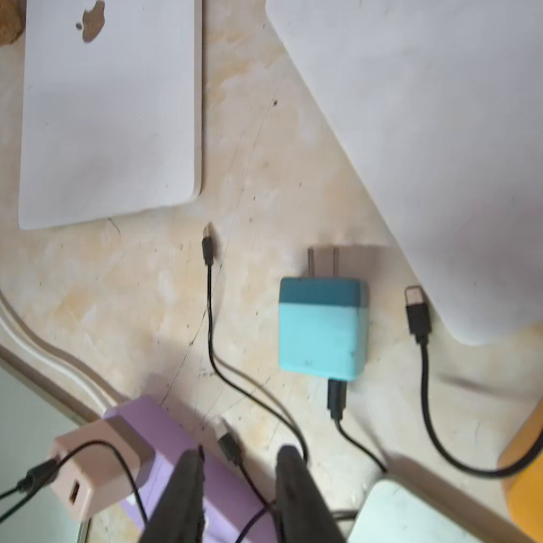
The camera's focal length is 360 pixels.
Q1. What's the minimum gripper opening that fits around the teal charger at x=323, y=326? (in centimetres) Return JSON.
A1. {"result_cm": 4.3}

Q2. The purple power strip at x=163, y=431 is how far from the camera? (in centimetres) Return JSON.
A2. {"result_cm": 23.3}

Q3. Guess how far the teal charger at x=323, y=326 is from the lens. (in centimetres) Return JSON.
A3. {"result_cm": 17.5}

Q4. Depth estimate for the pink charger at x=97, y=465, please. (in centimetres) Return JSON.
A4. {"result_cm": 19.1}

